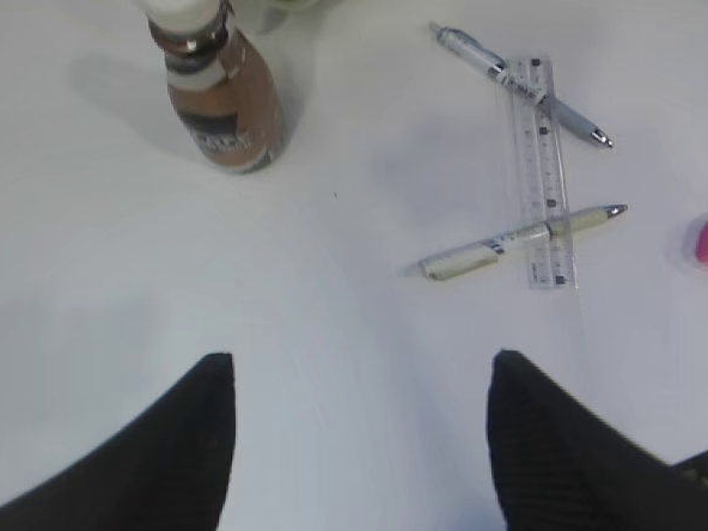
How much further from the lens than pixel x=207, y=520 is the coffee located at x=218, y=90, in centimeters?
approx. 18.2 cm
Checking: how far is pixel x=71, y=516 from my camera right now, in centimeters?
approx. 6.8 cm
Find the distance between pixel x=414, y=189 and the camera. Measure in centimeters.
approx. 38.7 cm
